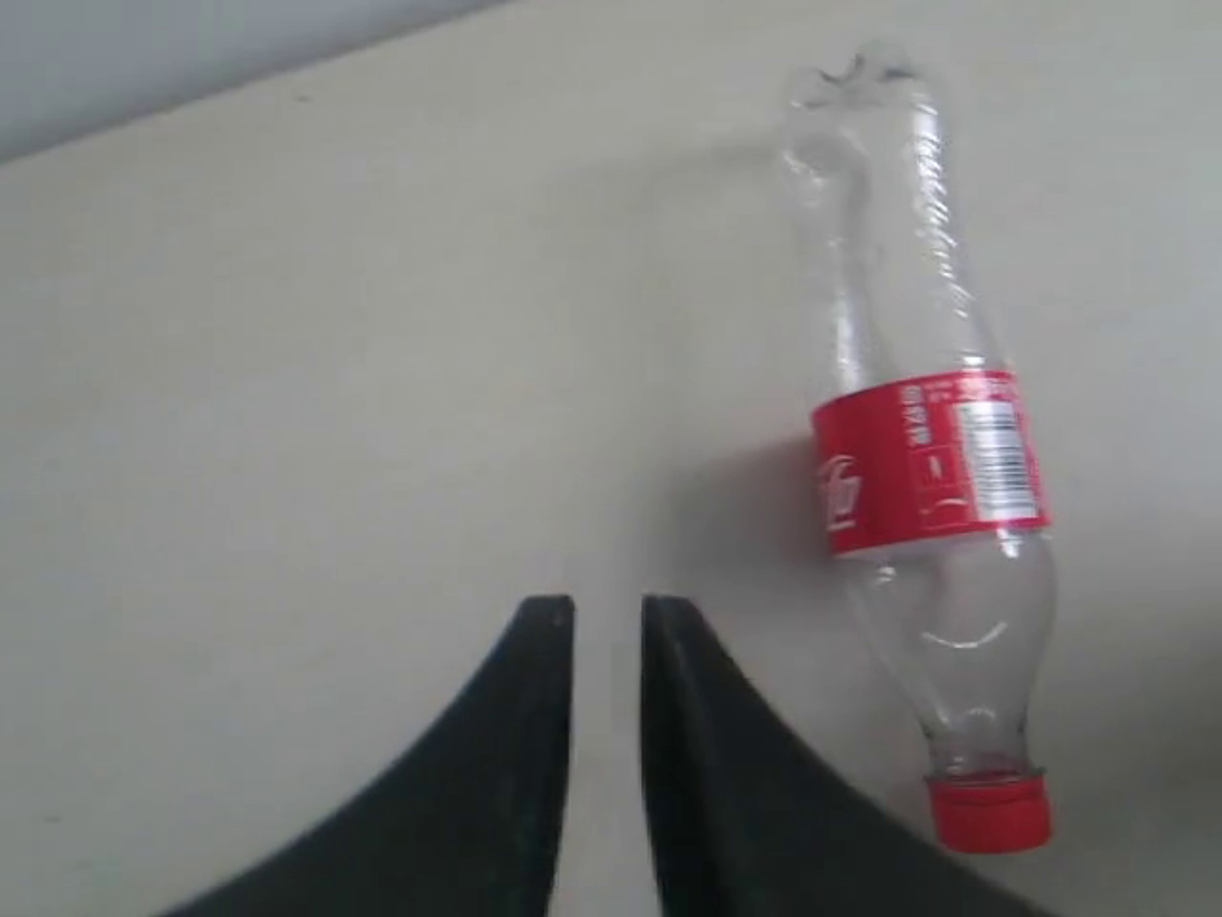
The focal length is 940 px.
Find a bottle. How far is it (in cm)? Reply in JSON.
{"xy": [936, 511], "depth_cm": 25.7}
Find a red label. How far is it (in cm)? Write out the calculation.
Position in the image: (927, 457)
Edge pixels: (918, 379), (939, 536)
Size in pixels = √((939 - 918)² + (536 - 379)²) = 158 px
Real size ≈ 4.5 cm
Depth = focal length · real size / size in pixels = 940 · 4.5 / 158 = 26.8 cm
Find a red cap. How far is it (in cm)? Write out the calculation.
Position in the image: (1003, 816)
Edge pixels: (933, 817), (1048, 813)
Size in pixels = √((1048 - 933)² + (817 - 813)²) = 115 px
Real size ≈ 3.0 cm
Depth = focal length · real size / size in pixels = 940 · 3.0 / 115 = 24.5 cm
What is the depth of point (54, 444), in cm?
32.3
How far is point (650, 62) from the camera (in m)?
0.37
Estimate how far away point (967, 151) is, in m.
0.36
